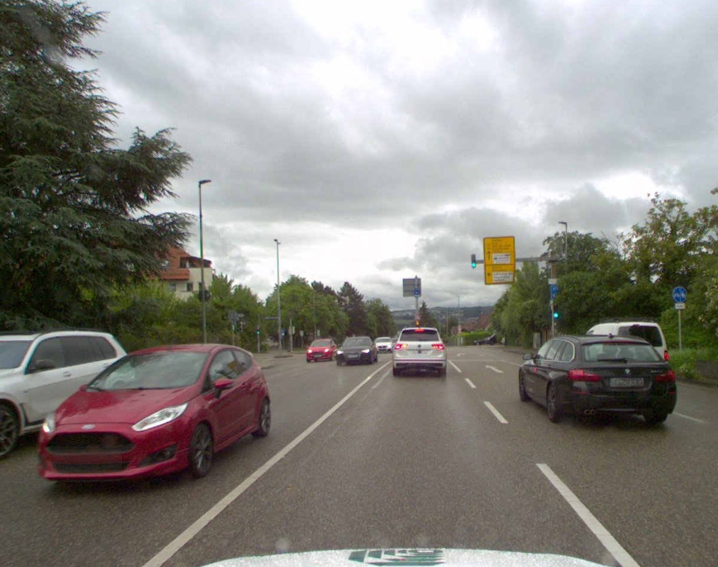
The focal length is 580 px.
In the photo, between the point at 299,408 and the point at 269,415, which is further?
the point at 299,408

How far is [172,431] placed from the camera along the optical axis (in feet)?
20.7

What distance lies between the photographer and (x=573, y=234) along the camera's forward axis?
3911cm

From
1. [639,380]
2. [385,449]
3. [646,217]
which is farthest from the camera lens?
[646,217]

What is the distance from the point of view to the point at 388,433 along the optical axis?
8454mm

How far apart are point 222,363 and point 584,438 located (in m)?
5.24

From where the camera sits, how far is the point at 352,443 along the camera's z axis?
25.9 feet

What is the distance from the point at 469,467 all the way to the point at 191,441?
10.1 ft

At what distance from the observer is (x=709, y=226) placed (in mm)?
32981

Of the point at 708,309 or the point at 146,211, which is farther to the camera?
the point at 146,211

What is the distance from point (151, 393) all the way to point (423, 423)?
4.47m

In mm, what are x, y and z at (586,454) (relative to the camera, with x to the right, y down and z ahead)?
(2824, 2092, 6829)

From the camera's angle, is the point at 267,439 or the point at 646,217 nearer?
the point at 267,439

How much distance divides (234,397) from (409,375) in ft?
40.3

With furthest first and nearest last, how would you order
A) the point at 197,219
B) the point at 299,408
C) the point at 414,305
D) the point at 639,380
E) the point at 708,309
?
the point at 414,305 → the point at 197,219 → the point at 708,309 → the point at 299,408 → the point at 639,380

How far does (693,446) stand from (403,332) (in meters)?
12.0

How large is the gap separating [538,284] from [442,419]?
33.4 m

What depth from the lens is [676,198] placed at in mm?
33734

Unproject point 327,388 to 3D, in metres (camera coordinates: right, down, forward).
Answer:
(-0.83, 2.89, 15.70)

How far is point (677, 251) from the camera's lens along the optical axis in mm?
31884

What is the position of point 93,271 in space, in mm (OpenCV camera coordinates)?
(-8976, -314, 20203)

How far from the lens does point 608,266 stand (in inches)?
1355

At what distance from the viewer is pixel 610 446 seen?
7.22m
